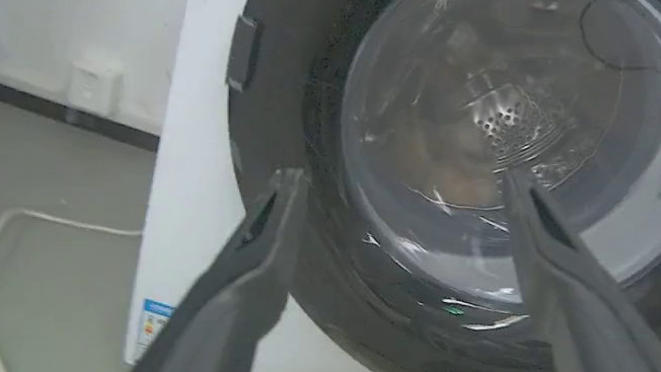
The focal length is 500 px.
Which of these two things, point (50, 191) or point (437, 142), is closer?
point (437, 142)

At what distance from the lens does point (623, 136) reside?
0.443m

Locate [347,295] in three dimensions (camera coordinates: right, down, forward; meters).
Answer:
(0.019, 0.110, 0.506)

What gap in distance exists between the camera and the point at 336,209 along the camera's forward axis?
0.501 meters

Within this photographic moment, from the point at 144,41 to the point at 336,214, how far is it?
78.4 cm

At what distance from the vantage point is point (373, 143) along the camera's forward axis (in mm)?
516

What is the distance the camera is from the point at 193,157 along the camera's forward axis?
0.527 m

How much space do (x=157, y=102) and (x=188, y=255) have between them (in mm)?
652

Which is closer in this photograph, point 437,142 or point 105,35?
point 437,142

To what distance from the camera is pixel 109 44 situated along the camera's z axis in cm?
110.9

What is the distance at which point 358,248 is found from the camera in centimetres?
50.9

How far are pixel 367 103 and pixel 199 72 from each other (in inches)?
6.35

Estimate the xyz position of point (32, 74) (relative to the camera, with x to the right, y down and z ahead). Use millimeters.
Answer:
(-651, -248, 1176)

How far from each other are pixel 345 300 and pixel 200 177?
19.4 centimetres

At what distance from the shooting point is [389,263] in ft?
1.673

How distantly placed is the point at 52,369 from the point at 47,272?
18.6cm

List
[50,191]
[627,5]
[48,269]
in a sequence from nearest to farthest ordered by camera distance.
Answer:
[627,5] < [48,269] < [50,191]

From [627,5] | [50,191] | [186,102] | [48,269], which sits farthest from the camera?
[50,191]

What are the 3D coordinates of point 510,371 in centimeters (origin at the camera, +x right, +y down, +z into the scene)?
(16.9, 17.6, 45.5)

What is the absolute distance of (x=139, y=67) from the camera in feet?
3.672

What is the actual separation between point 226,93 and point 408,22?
184mm

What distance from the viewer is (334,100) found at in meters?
0.476
